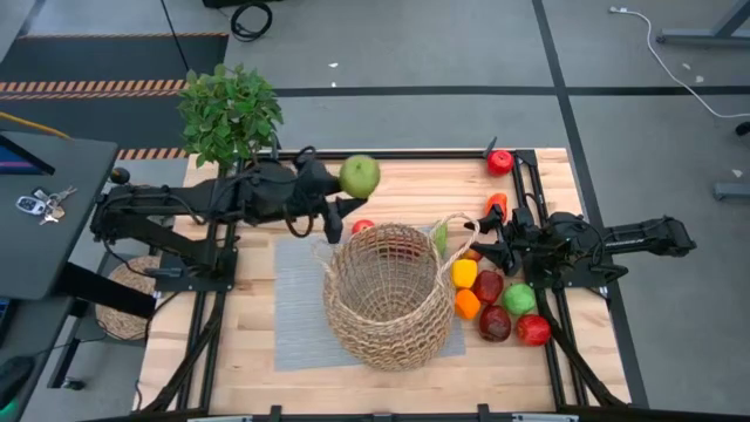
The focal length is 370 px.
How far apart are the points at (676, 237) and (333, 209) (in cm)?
79.6
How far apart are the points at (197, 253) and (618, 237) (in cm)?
97.1
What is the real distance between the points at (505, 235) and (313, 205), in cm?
44.3
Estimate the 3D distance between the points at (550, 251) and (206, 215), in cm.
72.4
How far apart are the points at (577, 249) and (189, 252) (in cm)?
88.6
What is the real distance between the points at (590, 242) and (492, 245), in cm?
23.6
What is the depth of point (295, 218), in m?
0.68
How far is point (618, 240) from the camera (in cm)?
83.5
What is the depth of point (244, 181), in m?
0.56
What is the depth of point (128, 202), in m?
0.63
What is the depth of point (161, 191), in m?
0.63
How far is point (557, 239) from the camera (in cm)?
79.4
